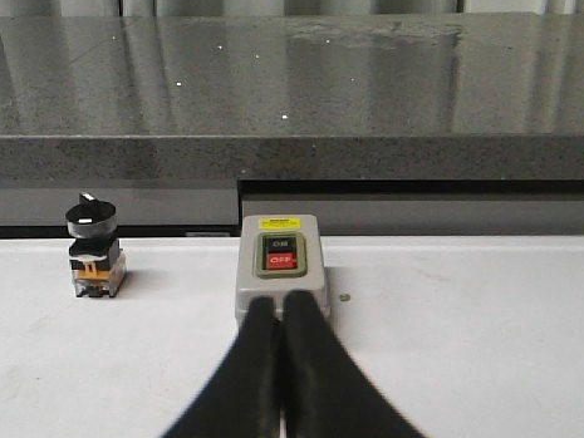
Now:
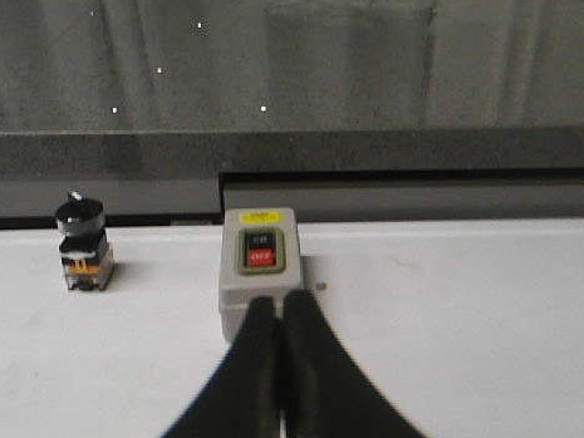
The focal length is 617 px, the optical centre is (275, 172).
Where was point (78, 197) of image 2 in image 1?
[90, 198]
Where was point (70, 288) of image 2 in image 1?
[79, 294]
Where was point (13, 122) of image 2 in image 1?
[27, 126]
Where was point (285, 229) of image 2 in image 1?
[307, 234]
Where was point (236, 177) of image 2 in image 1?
[256, 187]
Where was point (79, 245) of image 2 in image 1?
[89, 247]
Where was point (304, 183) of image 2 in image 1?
[326, 195]
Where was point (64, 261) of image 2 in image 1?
[73, 265]
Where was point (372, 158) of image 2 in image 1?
[399, 167]
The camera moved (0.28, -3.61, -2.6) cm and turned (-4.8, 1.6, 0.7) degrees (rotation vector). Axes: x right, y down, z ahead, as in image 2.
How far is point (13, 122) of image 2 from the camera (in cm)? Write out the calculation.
Match in image 1: (27, 126)
Lens distortion: small
Without the rotation = (27, 126) rotated by (4.8, -1.6, -0.7) degrees = (3, 76)
Shift in y = 76 - 122 = -46 px
Pixels from centre = 76 - 172 = -96 px
Depth = (focal length * move down - pixels from centre * move ahead) / shift = (617 * (-3.61) - (-96) * (-2.6)) / (-46) = (-2227.37 - 249.6) / (-46) = -2476.97 / (-46) = 53.8 cm
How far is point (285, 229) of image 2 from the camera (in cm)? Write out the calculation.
Match in image 1: (307, 234)
Lens distortion: small
Without the rotation = (307, 234) rotated by (4.8, -1.6, -0.7) degrees = (290, 182)
Shift in y = 182 - 229 = -47 px
Pixels from centre = 182 - 172 = 10 px
Depth = (focal length * move down - pixels from centre * move ahead) / shift = (617 * (-3.61) - 10 * (-2.6)) / (-47) = (-2227.37 - (-26)) / (-47) = -2201.37 / (-47) = 46.8 cm
